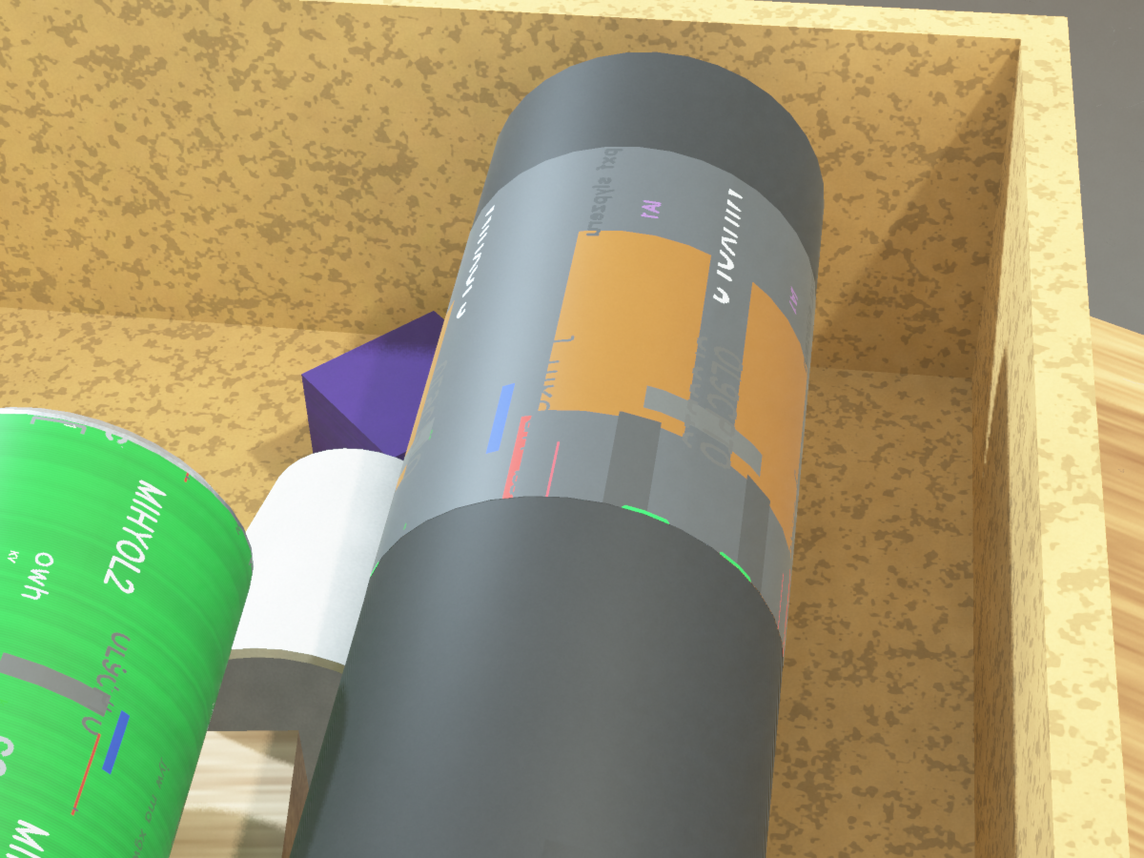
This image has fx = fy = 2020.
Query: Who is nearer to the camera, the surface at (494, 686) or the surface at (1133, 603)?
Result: the surface at (494, 686)
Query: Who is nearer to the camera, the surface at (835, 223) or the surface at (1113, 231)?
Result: the surface at (835, 223)
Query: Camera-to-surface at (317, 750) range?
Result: about 0.499 m
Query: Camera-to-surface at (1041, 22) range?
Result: about 0.535 m
